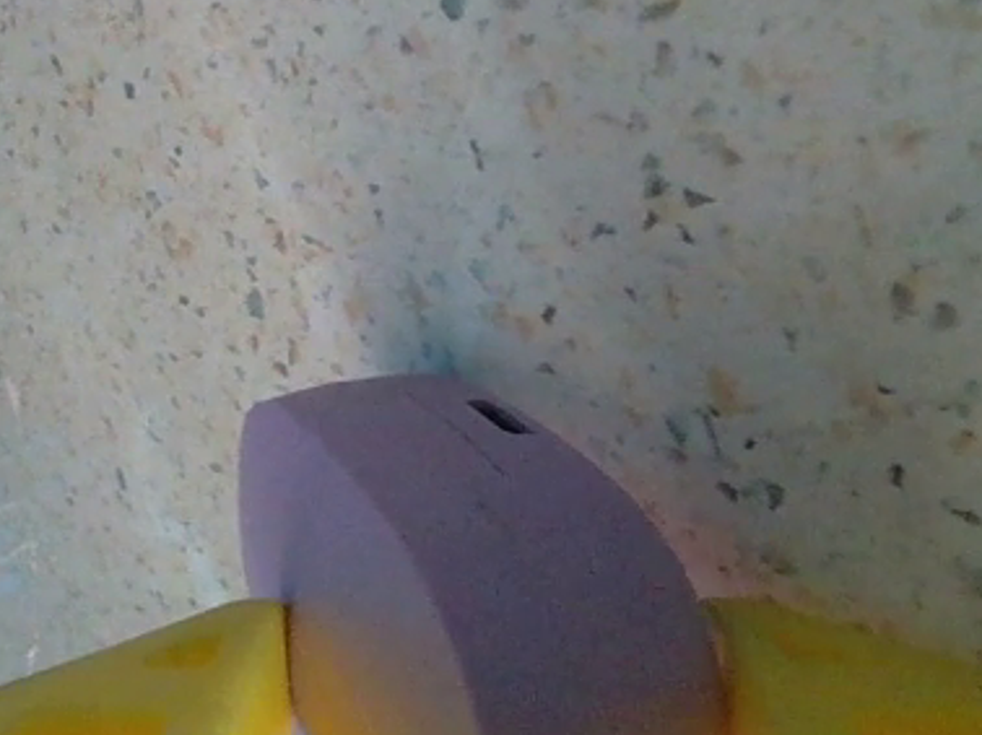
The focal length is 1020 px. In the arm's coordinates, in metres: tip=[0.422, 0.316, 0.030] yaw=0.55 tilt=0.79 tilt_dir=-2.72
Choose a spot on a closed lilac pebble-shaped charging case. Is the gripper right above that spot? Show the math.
Closed lilac pebble-shaped charging case: pixel (479, 640)
Where the gripper would land: (496, 652)
Gap right in the picture ≈ 0.010 m
Gap up in the picture ≈ 0.015 m
Picture right, in the arm's axes = (cos(yaw), sin(yaw)) = (cos(0.55), sin(0.55)) = (0.853, 0.523)
Picture up, in the arm's axes = (-sin(yaw), cos(yaw)) = (-0.523, 0.853)
Move = gap right × picture right + gap up × picture up = 0.010 × (0.853, 0.523) + 0.015 × (-0.523, 0.853) = (0.001, 0.018) m
Goal = tip + move = (0.422, 0.316) + (0.001, 0.018) = (0.423, 0.334) m
Length of the move = √(0.001² + 0.018²) = 0.018 m
Lined up (within 0.02 m)? 0.018 < 0.02, so yes
